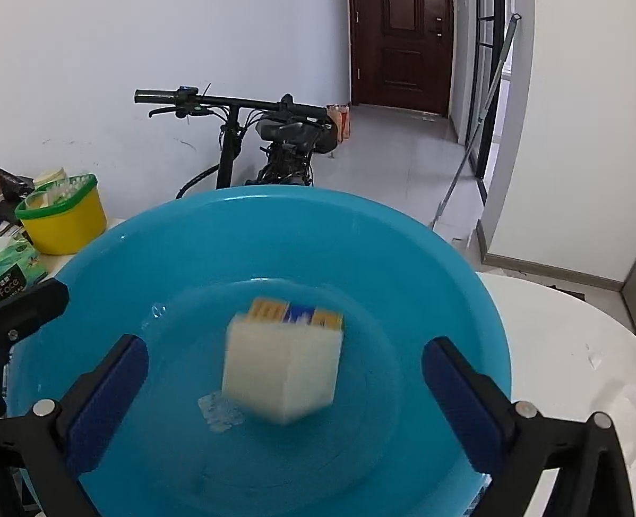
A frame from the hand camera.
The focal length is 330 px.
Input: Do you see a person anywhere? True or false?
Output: false
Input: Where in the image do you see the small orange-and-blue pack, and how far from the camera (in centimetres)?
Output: column 295, row 313, 22.8cm
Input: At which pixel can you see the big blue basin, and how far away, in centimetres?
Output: column 198, row 228, 31.3cm
